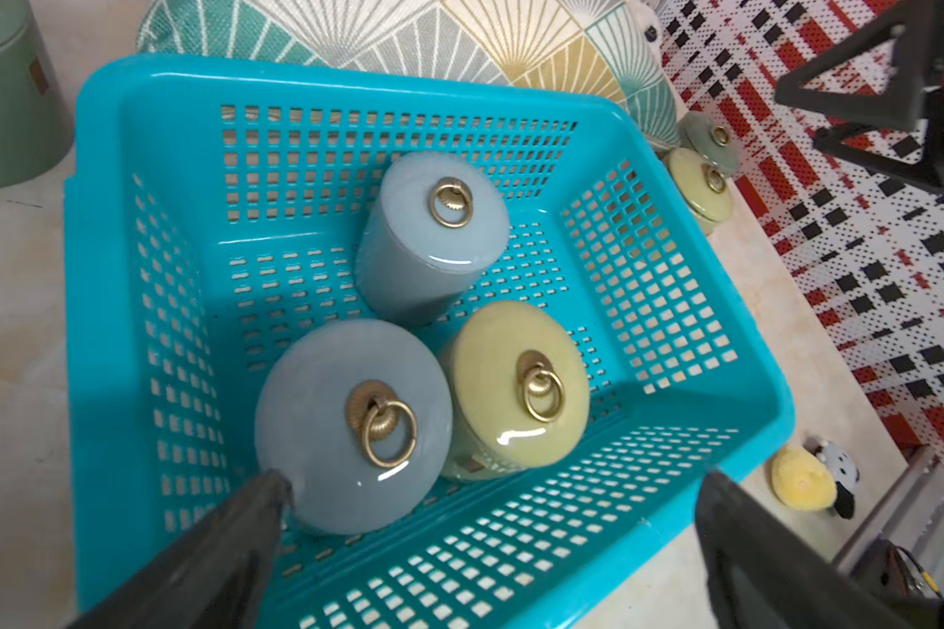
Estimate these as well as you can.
**Question:** Would tapping the basket near (x=235, y=157) from the right move it closer to the middle of the image?
**Answer:** No.

**Question:** Stitching this image onto the right end of a panorama, would the basket near (x=235, y=157) sit nearer the stitch line than the far edge?
**Answer:** Yes.

